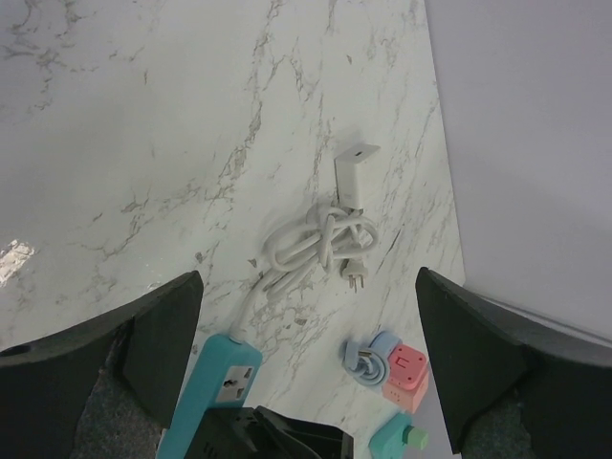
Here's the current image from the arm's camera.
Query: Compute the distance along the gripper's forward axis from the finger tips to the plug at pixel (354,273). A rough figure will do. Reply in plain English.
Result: The approach-axis offset between the TCP and the plug at pixel (354,273) is 0.18 metres.
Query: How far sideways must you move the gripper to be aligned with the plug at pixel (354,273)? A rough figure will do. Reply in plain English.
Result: Centering the tool tip on the plug at pixel (354,273) calls for a sideways translation of 0.06 metres right.
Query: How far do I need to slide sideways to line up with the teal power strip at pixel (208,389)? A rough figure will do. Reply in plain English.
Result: The off-center distance of the teal power strip at pixel (208,389) from the gripper centerline is 0.08 metres left.
